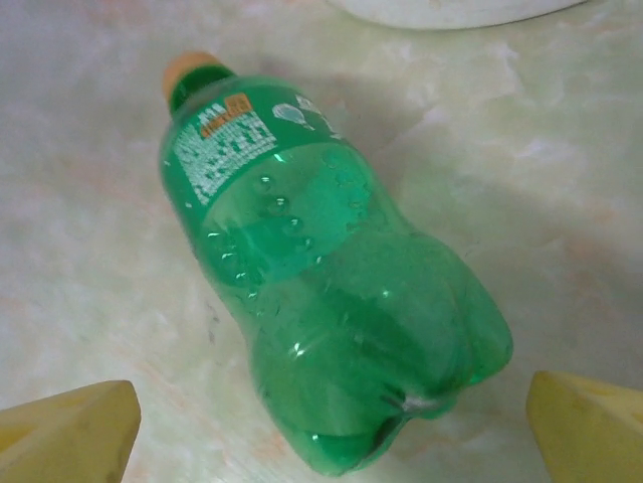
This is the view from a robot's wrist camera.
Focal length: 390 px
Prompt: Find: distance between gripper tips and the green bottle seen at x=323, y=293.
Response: 1.0 in

